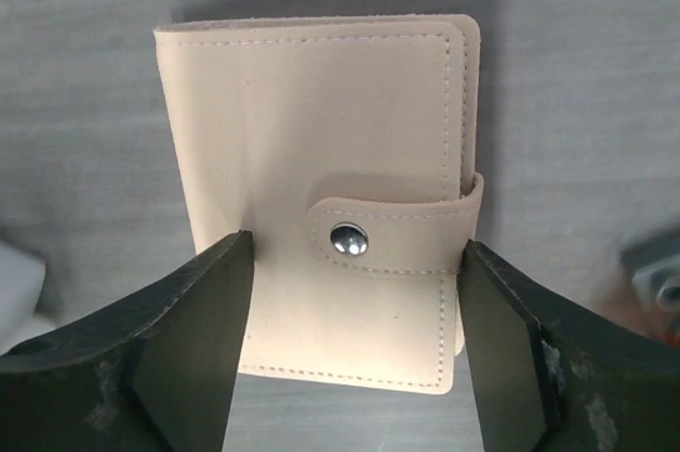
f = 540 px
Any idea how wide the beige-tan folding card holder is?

My estimate is 7.6 cm.

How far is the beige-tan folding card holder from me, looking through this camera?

The depth is 12.5 cm.

